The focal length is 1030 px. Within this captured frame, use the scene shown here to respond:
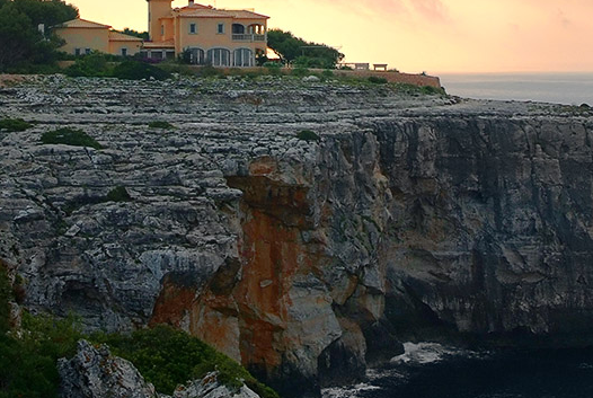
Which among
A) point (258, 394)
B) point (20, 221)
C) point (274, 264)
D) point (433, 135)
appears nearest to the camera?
point (258, 394)

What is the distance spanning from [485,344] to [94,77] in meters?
35.5

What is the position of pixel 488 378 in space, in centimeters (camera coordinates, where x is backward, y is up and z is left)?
(-5923, -1028, -1104)

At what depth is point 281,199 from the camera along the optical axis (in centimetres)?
5144

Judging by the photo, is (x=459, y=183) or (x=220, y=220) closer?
(x=220, y=220)

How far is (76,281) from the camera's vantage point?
40.8m

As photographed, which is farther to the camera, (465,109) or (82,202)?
(465,109)

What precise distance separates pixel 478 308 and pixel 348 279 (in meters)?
13.2

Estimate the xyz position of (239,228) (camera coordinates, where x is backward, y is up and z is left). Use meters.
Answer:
(-47.52, -1.35, 2.61)

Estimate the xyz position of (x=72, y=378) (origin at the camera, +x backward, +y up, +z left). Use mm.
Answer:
(-20177, -3477, 4338)

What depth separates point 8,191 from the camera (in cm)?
4237

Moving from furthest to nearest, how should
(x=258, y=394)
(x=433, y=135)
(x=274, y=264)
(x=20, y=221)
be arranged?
(x=433, y=135) → (x=274, y=264) → (x=20, y=221) → (x=258, y=394)

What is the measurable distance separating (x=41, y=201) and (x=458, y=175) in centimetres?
3199

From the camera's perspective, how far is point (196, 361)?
26189 millimetres

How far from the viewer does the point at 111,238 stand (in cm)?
4227

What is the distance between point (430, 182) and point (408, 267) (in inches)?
223

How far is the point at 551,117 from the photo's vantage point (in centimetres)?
6937

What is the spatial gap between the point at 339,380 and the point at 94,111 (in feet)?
69.8

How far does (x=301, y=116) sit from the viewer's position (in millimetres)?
63486

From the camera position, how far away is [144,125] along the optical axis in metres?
55.7

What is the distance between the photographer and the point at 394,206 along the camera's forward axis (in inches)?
2561

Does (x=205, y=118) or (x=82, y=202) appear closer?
(x=82, y=202)

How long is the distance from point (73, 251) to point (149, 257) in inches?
119
